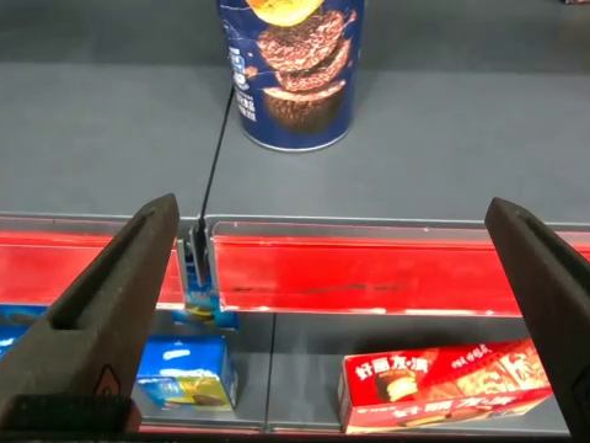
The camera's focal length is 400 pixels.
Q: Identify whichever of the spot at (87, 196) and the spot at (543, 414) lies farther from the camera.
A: The spot at (543, 414)
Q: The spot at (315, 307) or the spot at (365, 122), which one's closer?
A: The spot at (315, 307)
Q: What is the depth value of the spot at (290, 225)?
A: Approximately 18.8 cm
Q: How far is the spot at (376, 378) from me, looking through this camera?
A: Approximately 44.1 cm
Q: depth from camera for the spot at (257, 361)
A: Approximately 57.0 cm
